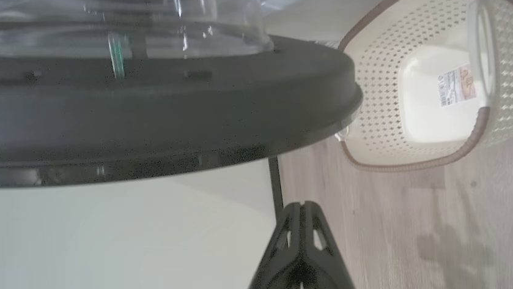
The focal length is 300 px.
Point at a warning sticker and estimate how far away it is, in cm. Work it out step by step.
Pixel: (456, 81)
Edge pixels: (451, 71), (460, 102)
Apparent size = sqrt((460 - 451)**2 + (102 - 71)**2) = 32 px
Physical size ~ 6.0 cm
Depth = focal length * physical size / apparent size = 300 * 6.0 / 32 = 56.2 cm
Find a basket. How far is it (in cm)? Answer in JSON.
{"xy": [437, 47], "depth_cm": 54.1}
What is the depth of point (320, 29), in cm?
58.9
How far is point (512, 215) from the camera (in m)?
0.47
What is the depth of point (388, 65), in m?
0.60
